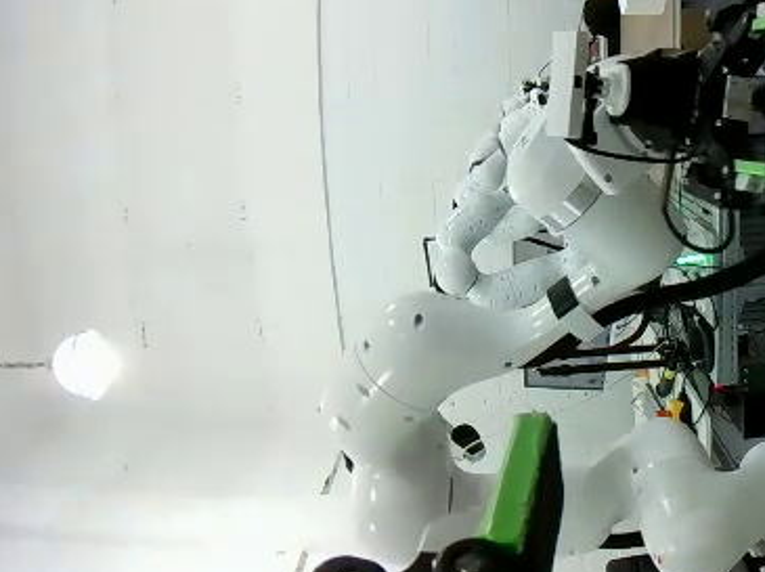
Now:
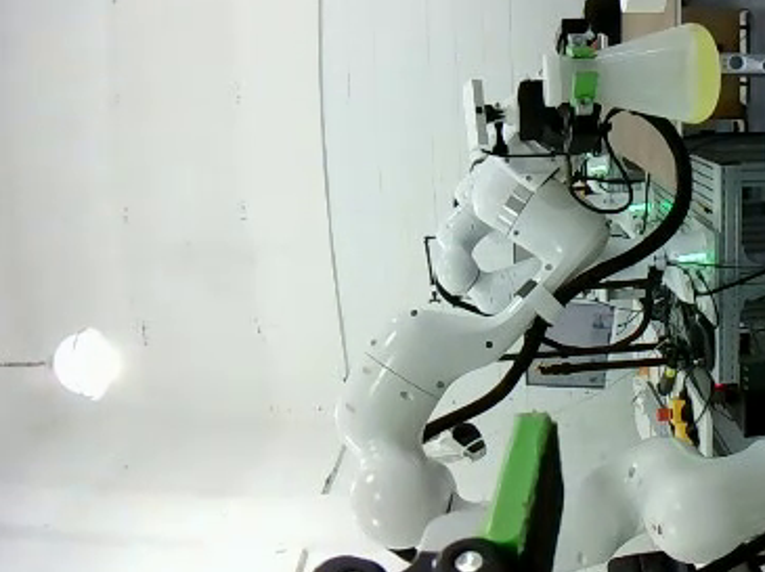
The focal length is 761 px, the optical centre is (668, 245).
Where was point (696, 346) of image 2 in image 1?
[695, 348]
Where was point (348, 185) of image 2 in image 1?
[348, 186]
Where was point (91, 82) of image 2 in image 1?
[90, 83]
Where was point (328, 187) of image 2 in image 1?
[327, 188]
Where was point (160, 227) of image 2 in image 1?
[159, 228]
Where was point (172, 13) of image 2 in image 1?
[172, 14]
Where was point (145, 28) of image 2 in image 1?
[145, 29]
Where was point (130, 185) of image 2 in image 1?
[130, 186]
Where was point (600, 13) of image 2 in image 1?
[598, 15]
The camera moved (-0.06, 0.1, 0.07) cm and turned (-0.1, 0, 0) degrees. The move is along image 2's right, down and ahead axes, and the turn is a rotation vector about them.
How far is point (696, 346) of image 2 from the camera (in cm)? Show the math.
In image 1: (695, 348)
Lens distortion: small
Corrected for the turn = (695, 348) rotated by (0.1, 0, 0) degrees = (695, 347)
Parallax in x = 695 - 696 = -1 px, too small to triangulate
Depth ~ 205.7 cm
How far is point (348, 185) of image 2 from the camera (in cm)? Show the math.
In image 1: (348, 186)
Lens distortion: too large to triangulate
Depth ~ 413.0 cm
